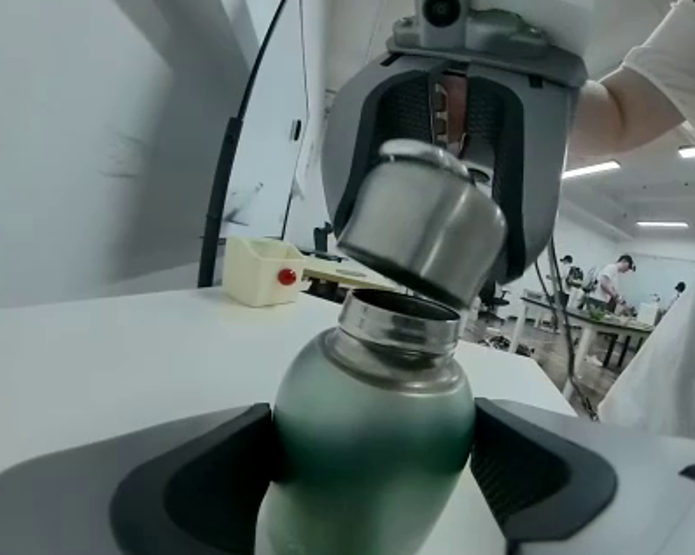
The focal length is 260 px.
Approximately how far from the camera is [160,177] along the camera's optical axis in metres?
0.76

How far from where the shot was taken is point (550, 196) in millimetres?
72

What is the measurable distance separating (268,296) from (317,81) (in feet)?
10.35

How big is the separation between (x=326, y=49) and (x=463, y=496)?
3.64 metres

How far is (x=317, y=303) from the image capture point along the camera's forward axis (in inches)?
20.92

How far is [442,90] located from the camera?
12.1 cm

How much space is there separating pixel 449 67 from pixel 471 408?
0.16 meters

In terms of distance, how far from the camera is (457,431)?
0.263 ft

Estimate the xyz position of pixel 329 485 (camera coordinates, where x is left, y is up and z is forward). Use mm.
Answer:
(7, -71, 77)

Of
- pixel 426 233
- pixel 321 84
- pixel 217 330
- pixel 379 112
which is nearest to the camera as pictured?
pixel 426 233

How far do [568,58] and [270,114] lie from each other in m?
0.97

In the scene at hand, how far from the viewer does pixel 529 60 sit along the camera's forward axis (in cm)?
8.2

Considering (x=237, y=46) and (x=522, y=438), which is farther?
(x=237, y=46)

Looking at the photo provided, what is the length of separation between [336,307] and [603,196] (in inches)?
202.33

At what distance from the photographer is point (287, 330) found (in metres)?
0.36

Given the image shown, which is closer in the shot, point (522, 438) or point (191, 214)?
point (522, 438)

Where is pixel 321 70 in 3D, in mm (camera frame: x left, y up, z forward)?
(345, 2414, 2611)

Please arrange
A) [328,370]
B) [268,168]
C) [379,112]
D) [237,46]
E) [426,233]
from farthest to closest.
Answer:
[268,168], [237,46], [379,112], [328,370], [426,233]

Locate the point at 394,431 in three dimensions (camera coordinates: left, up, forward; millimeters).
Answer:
(-14, -48, 74)

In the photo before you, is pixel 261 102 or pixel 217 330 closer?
pixel 217 330

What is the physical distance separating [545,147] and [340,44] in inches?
139.56

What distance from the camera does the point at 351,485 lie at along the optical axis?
7.5 centimetres

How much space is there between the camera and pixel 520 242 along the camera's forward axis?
73 mm
